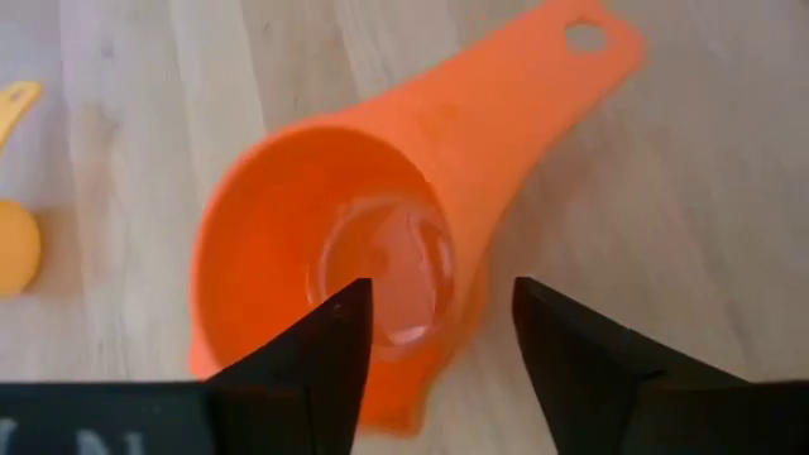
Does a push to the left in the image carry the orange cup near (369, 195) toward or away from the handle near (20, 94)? toward
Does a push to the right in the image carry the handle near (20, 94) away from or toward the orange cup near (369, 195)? toward
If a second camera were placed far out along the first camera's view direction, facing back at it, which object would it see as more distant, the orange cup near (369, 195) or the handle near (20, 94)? the orange cup
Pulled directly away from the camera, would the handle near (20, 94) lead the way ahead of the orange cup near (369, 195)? yes
